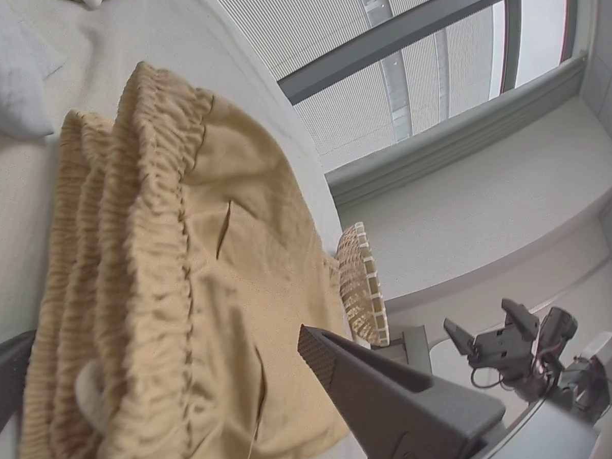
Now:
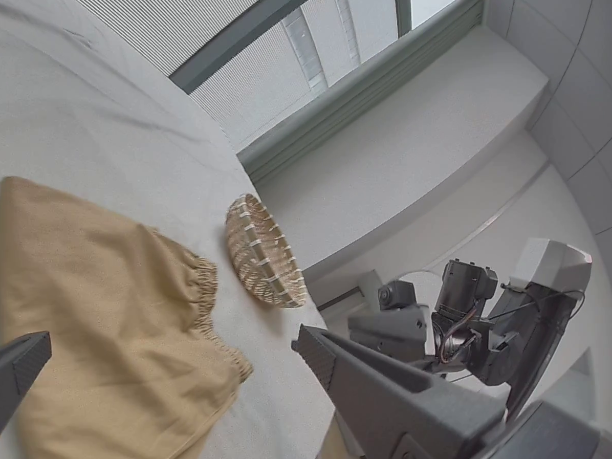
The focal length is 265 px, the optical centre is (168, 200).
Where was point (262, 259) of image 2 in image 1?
[374, 293]
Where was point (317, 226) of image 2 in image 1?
[382, 267]
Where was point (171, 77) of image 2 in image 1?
[277, 84]
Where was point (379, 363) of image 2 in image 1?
on the gripper
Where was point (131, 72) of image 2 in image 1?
[261, 74]
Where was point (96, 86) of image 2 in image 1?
[250, 84]
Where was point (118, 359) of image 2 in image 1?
hidden
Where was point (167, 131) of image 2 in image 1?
[292, 142]
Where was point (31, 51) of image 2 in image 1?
[206, 33]
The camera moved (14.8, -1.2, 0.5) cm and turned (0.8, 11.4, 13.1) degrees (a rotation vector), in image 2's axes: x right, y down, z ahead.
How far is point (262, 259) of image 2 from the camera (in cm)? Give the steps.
Match in image 1: (374, 293)
Lens distortion: too large to triangulate
Depth by eye ≈ 44.5 cm
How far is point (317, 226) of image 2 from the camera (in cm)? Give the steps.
Match in image 1: (382, 267)
Lens distortion: too large to triangulate
Depth by eye ≈ 172.0 cm
